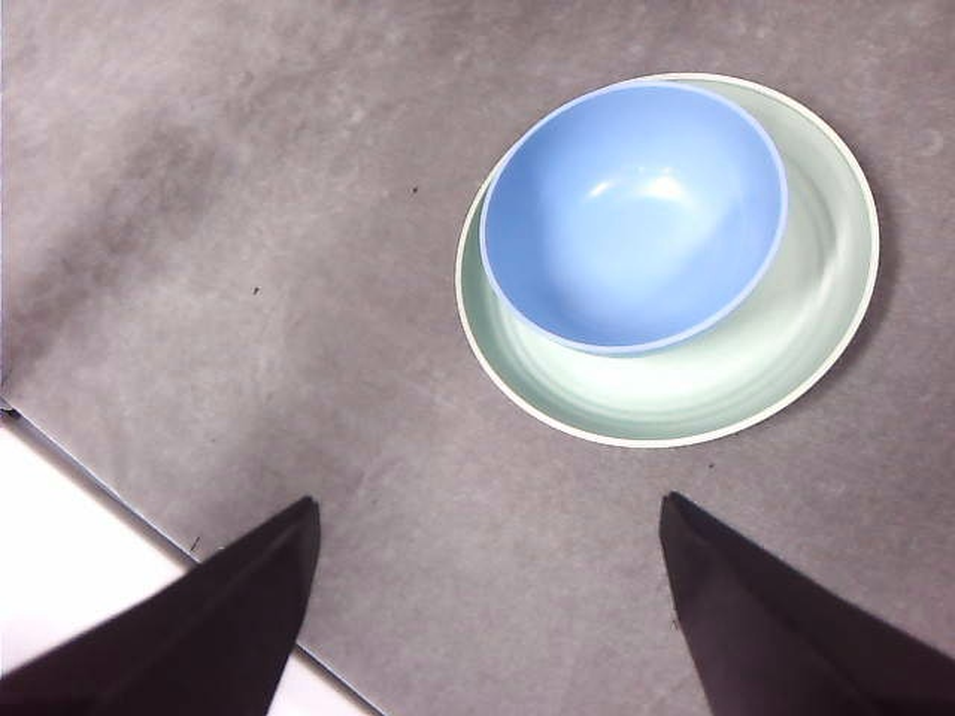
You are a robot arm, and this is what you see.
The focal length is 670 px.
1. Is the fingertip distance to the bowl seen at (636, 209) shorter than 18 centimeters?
nope
